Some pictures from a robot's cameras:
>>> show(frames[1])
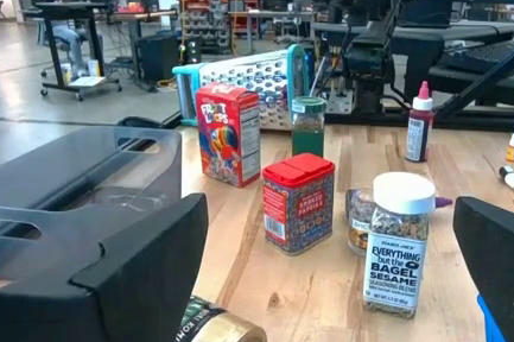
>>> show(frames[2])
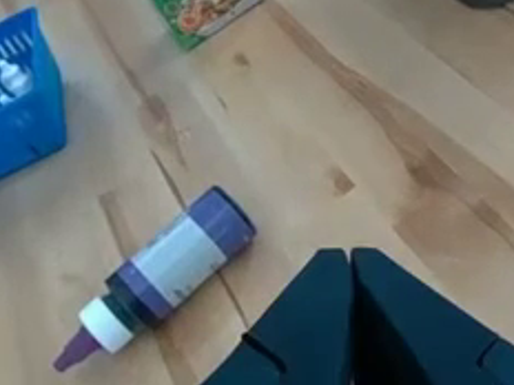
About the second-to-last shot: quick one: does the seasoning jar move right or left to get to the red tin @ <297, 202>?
left
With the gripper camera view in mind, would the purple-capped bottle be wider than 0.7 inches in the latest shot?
yes
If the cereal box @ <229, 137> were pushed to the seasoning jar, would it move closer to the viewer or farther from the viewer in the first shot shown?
closer
